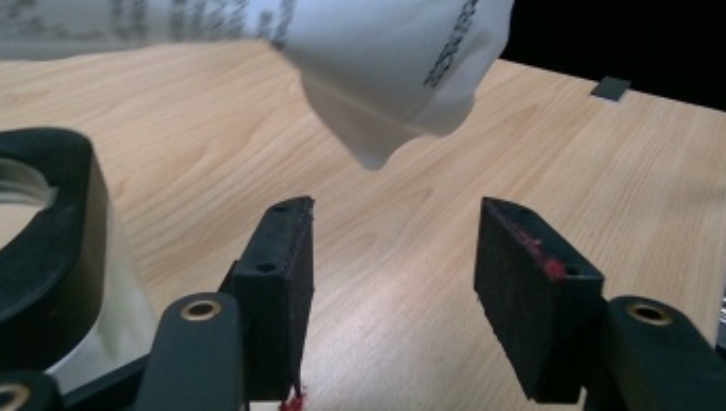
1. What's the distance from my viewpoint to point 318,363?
0.159 m
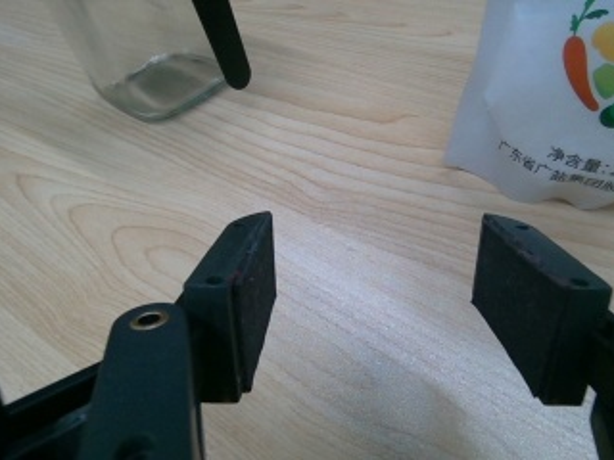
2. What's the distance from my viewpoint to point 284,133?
0.214 m
